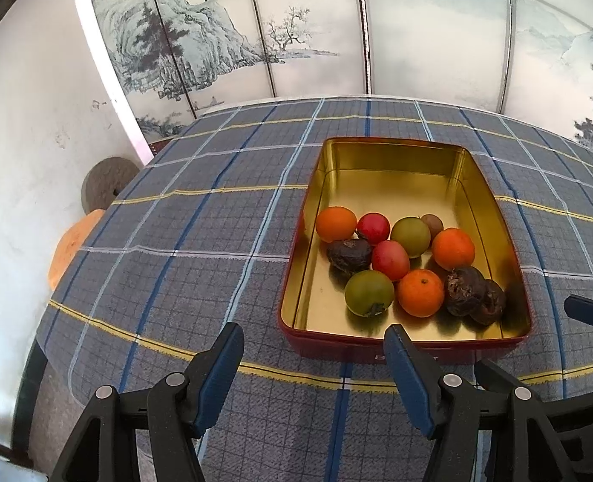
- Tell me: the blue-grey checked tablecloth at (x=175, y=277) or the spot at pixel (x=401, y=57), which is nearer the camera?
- The blue-grey checked tablecloth at (x=175, y=277), by the look of it.
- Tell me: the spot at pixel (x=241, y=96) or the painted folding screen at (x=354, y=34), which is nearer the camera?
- The painted folding screen at (x=354, y=34), by the look of it.
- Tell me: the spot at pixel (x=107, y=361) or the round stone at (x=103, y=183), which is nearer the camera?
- The spot at pixel (x=107, y=361), by the look of it.
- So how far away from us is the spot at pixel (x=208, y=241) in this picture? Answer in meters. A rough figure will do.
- About 0.28 m from the camera.
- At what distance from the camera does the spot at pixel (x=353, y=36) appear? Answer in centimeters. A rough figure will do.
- I'd say 66 cm.
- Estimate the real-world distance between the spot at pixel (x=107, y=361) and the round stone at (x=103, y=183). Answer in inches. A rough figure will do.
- The distance is about 57 in.
